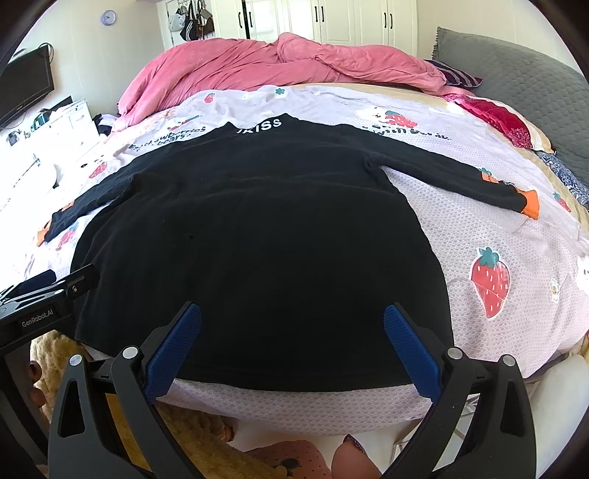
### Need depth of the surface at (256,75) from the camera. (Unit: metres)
0.857 m

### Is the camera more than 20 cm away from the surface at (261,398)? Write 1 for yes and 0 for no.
0

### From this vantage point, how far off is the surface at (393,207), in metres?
0.212 m

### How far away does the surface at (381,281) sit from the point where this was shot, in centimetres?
16.4 cm

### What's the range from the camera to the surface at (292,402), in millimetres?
134 mm

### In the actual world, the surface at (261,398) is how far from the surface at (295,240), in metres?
0.136 m

